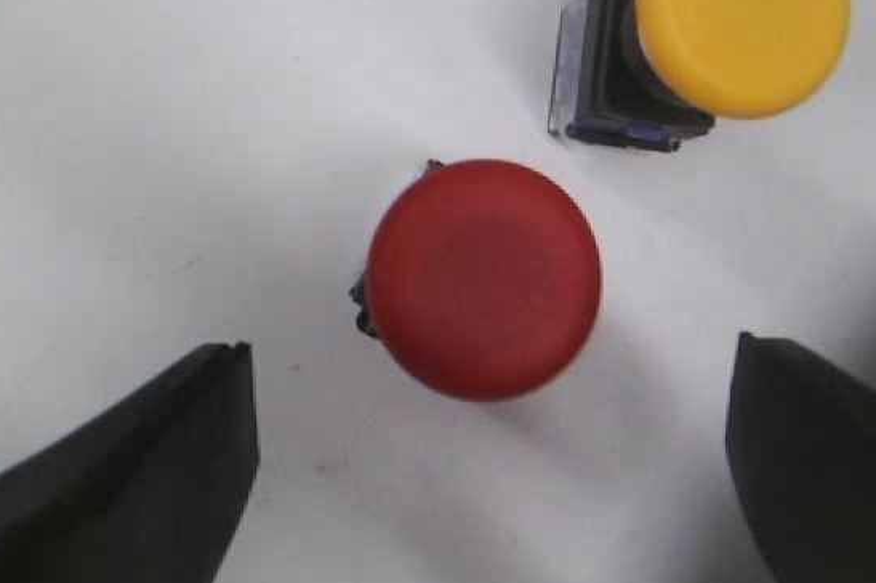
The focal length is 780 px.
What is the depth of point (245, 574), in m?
0.189
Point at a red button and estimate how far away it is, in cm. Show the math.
Position in the image: (482, 265)
Edge pixels: (484, 160), (484, 399)
Apparent span = 399 - 160 = 239 px
Real span ≈ 3.8 cm
Distance from the camera = focal length × real span / apparent span = 780 × 3.8 / 239 = 12.4 cm
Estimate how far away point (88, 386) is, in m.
0.183
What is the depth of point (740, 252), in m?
0.214
